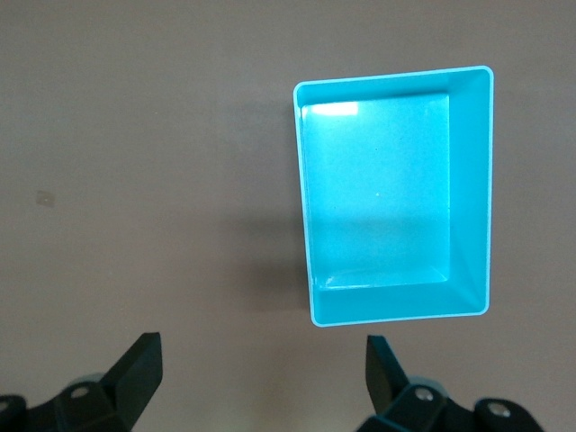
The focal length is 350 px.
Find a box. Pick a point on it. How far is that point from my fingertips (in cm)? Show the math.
Where the fingertips would meet: pixel (267, 344), depth: about 16.4 cm
Box: pixel (467, 190), depth: about 48.7 cm
Forward = object depth - fingertip depth = 48.7 - 16.4 = 32.3 cm
Right of the fingertips: about 26.0 cm
Down from the fingertips: about -9.8 cm
Straight-line distance = sqrt(forward^2 + right^2 + down^2) = sqrt(32.3^2 + 26.0^2 + (-9.8)^2) = 42.6 cm
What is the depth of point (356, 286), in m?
0.56
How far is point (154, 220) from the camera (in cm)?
54.9
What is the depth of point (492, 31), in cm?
49.4
